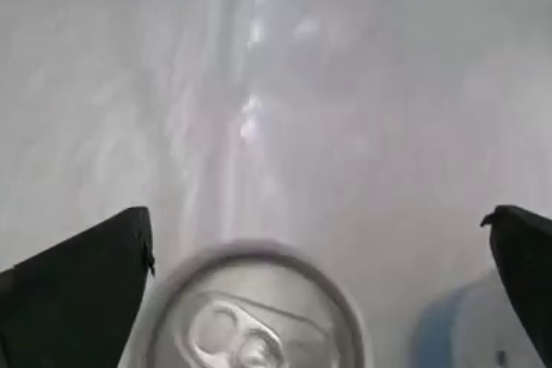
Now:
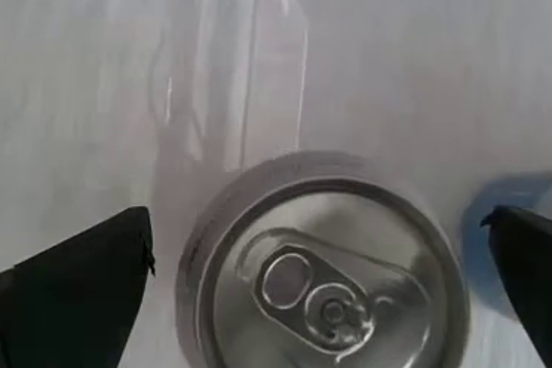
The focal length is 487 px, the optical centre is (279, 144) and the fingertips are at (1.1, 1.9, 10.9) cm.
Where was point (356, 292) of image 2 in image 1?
[275, 344]
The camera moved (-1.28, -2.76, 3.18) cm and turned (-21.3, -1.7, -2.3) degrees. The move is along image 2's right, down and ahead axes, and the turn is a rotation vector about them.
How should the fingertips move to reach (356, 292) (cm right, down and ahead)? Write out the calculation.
In image 1: (275, 344)
Lens distortion: small
Corrected for the turn = (275, 344) rotated by (21.3, 1.7, 2.3) degrees = (285, 153)
Shift in y = 153 - 292 = -139 px
Pixels from centre = 153 - 144 = 9 px
Depth = (focal length × move down - pixels from centre × move ahead) / shift = (487 × (-2.76) - 9 × 3.18) / (-139) = (-1344.12 - 28.62) / (-139) = -1372.74 / (-139) = 9.9 cm
Right of the camera = (x - centre x) × depth / focal length = (356 - 279) × 9.9 / 487 = 1.6 cm
Down from the camera = (y - centre y) × depth / focal length = (292 - 144) × 9.9 / 487 = 3.0 cm
Offset = (right, down, depth) - fingertips = (1.6, 3.0, 9.9) - (1.1, 1.9, 10.9) = (0.5, 1.1, -1.0) cm
Between the fingers? yes
